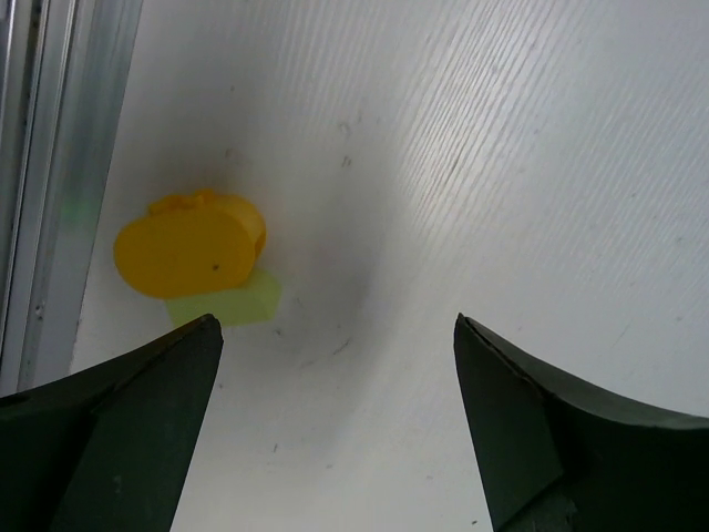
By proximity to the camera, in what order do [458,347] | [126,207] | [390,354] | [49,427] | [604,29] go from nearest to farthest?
[49,427], [458,347], [604,29], [126,207], [390,354]

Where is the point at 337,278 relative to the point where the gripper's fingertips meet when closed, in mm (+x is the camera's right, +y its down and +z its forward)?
(-3, -13, 83)

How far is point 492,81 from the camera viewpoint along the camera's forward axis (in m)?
0.197

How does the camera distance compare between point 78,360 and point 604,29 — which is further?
point 78,360

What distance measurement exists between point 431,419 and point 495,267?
10.4 cm

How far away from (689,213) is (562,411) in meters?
0.208

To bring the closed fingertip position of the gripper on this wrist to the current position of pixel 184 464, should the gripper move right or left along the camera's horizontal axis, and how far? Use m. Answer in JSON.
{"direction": "left", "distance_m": 0.041}

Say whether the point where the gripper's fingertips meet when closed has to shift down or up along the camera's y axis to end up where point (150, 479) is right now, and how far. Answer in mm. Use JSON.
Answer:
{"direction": "down", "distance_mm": 30}

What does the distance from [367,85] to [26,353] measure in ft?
0.796

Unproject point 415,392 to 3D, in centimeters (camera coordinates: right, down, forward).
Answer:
(3.7, 7.2, 26.0)

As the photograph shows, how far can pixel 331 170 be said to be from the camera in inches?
8.33

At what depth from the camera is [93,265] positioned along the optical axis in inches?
9.05

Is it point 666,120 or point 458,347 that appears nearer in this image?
point 458,347

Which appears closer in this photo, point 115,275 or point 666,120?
point 666,120

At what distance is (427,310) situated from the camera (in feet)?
0.787

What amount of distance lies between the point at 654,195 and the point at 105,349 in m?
0.308

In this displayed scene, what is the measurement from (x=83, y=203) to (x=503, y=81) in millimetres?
213

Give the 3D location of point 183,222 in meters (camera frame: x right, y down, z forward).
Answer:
(-0.073, -0.022, 0.185)

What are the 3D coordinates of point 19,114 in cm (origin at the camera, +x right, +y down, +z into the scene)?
(-15.4, -7.2, 19.6)

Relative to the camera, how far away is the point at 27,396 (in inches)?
2.99

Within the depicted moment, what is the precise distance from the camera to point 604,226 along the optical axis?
0.222 meters

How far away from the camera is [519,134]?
20.5cm

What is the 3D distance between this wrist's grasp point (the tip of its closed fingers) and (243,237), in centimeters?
6.6

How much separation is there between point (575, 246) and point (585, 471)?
18.5cm

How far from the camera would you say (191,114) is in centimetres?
20.2

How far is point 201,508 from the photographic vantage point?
29.5 cm

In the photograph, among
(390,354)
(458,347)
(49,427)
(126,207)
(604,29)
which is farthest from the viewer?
(390,354)
